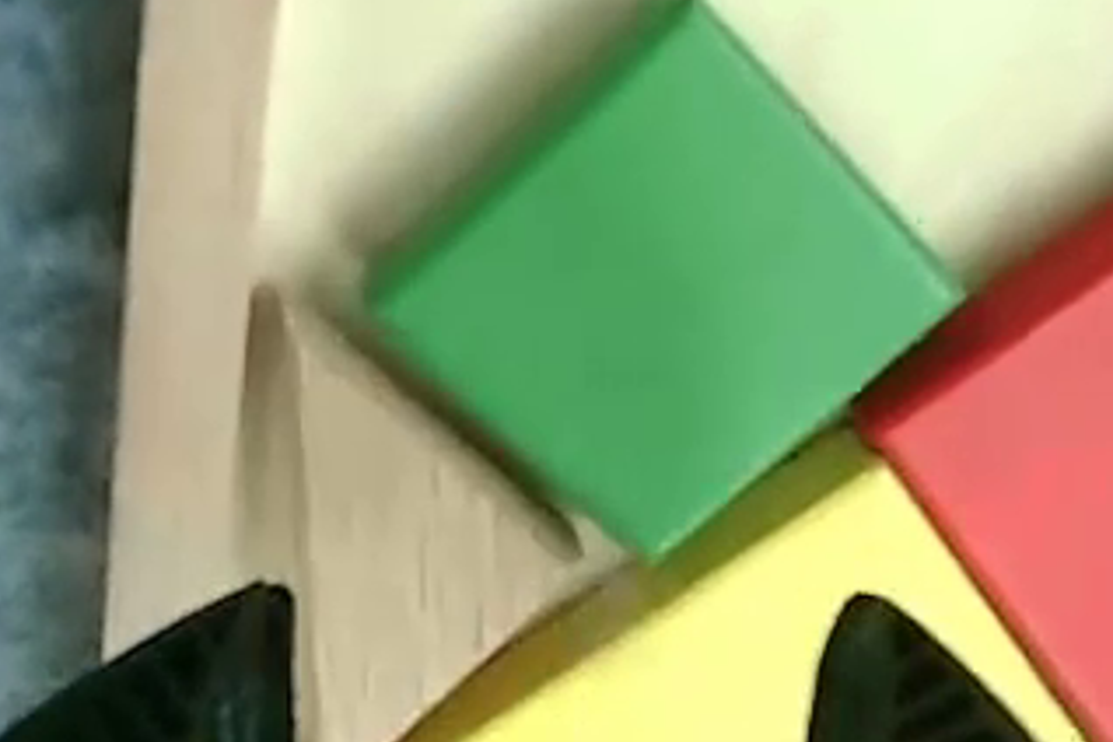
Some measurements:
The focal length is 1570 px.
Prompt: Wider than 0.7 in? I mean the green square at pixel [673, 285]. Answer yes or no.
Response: yes

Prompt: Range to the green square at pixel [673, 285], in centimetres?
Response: 12.6 cm

